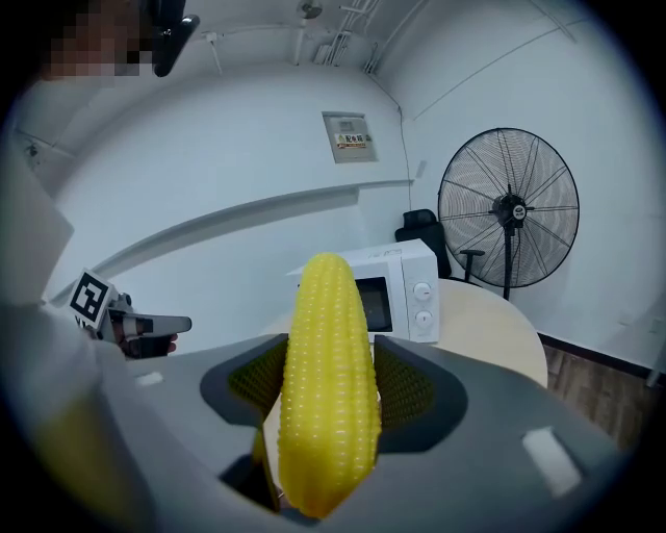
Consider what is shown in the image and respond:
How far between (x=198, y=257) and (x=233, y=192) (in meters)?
0.643

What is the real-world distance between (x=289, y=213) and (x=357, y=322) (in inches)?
52.81

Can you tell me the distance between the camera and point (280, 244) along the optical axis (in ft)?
4.252

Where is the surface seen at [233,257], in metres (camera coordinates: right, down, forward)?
(-0.839, -0.028, 1.191)

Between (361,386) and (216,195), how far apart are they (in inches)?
54.46

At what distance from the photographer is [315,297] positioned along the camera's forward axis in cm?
9.9

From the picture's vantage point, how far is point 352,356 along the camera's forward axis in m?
0.075

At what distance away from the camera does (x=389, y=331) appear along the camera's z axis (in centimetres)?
39.7

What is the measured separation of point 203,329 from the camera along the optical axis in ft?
3.739

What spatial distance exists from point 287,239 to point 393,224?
1024 mm

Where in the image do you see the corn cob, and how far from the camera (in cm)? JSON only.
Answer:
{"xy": [328, 384], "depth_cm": 6.5}

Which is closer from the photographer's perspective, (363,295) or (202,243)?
(363,295)

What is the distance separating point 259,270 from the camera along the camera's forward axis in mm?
1262

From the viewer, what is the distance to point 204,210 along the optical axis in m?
0.950

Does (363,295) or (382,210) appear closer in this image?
(363,295)

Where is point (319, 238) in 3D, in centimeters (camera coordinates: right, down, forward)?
(-11.9, -19.8, 138.7)

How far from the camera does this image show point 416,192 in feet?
4.758

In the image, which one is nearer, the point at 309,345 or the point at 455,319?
the point at 309,345
